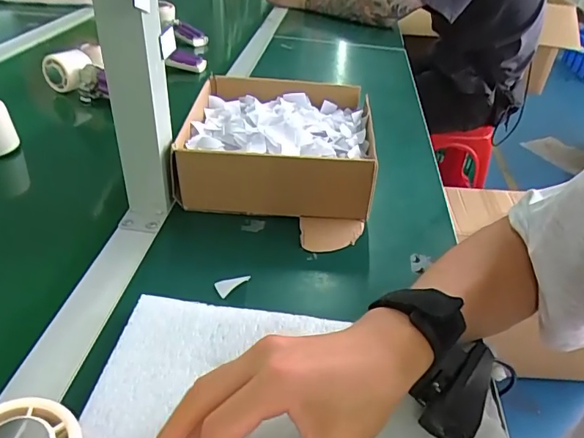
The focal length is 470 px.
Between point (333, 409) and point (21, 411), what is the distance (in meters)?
0.158

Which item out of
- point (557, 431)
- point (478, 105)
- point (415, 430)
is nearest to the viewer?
point (415, 430)

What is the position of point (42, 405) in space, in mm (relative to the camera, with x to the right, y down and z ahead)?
(-130, 97, 243)

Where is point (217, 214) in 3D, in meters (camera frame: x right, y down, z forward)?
(-0.078, -0.005, 0.491)

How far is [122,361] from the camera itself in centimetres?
32.7

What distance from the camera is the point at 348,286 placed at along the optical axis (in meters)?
0.425

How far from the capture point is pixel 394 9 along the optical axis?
118.4 centimetres

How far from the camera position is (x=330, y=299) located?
42.6 centimetres

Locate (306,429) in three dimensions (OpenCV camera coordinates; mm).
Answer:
(7, 106, 235)

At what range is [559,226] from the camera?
321 mm

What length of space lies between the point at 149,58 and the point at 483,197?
1170 millimetres

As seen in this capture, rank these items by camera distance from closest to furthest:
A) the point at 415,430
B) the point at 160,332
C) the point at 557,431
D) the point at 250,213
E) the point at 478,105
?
the point at 415,430
the point at 160,332
the point at 250,213
the point at 557,431
the point at 478,105

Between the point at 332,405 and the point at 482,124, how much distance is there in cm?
138.6

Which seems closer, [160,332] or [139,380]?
[139,380]

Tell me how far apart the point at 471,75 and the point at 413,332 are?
121.5 centimetres

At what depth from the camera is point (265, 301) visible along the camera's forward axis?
41.0cm

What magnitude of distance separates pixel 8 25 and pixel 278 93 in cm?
94.6

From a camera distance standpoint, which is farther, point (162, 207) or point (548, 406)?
point (548, 406)

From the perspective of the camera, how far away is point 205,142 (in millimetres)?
484

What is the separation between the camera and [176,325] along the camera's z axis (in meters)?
0.356

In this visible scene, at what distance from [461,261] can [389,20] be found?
100.7 cm

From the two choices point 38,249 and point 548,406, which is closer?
point 38,249

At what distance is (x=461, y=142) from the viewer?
151.0cm
